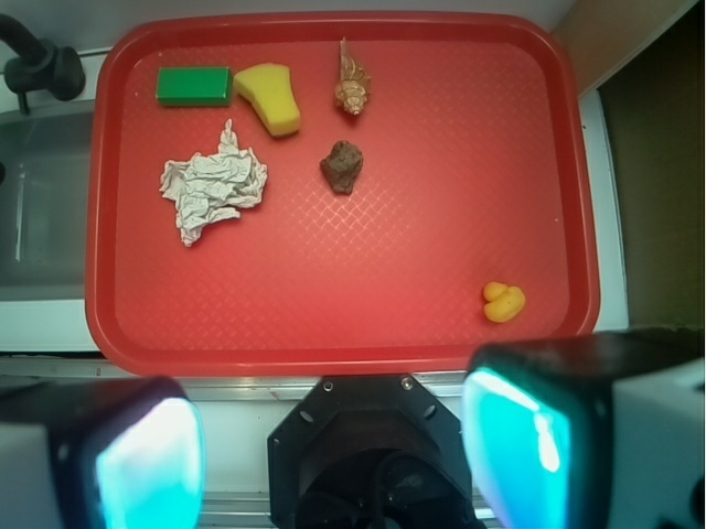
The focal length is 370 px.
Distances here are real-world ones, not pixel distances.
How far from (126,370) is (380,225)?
0.232m

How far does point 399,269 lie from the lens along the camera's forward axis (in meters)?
0.296

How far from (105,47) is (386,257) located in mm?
330

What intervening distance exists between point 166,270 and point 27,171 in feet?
0.575

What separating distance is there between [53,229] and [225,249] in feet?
0.537

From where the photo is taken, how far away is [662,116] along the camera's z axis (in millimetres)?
252

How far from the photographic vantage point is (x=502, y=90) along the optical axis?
311 millimetres

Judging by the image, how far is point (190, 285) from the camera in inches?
11.54

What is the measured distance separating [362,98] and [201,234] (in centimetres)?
17.2

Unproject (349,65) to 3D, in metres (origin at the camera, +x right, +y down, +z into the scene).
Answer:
(0.012, -0.171, 0.299)

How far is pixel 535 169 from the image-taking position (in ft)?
1.001

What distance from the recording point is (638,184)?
0.286 metres

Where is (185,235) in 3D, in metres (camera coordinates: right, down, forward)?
(-0.119, -0.028, 0.288)

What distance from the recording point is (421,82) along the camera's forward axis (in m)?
0.311

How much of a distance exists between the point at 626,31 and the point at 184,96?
1.141 feet

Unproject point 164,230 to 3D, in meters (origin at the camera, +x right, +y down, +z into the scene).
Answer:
(-0.141, -0.032, 0.297)

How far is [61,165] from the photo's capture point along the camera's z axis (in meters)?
0.313

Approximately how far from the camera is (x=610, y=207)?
0.308m
